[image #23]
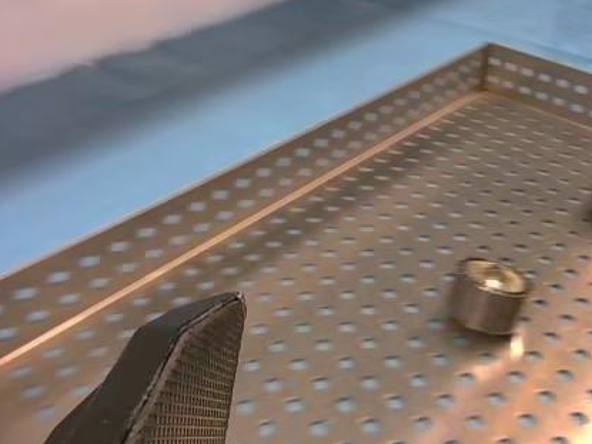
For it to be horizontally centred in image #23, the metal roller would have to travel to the left.
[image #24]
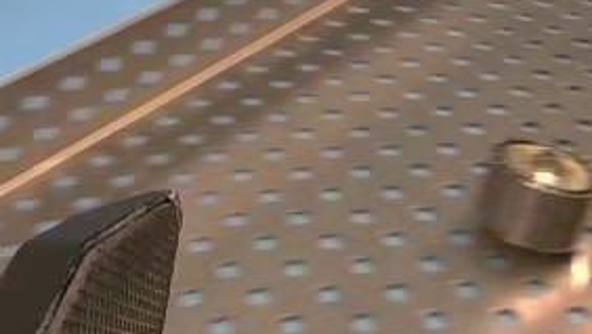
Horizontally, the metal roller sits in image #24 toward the right.
